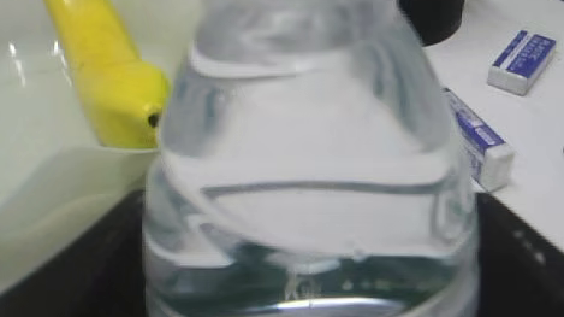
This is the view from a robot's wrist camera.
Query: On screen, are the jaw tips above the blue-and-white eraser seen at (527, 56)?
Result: No.
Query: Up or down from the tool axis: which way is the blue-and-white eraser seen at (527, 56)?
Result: Down.
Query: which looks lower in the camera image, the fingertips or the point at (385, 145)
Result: The fingertips.
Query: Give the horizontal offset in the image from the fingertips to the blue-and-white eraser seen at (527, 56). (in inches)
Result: Right by 4.5 in.
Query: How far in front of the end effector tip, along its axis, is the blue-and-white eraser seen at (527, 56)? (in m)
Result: 0.192 m.
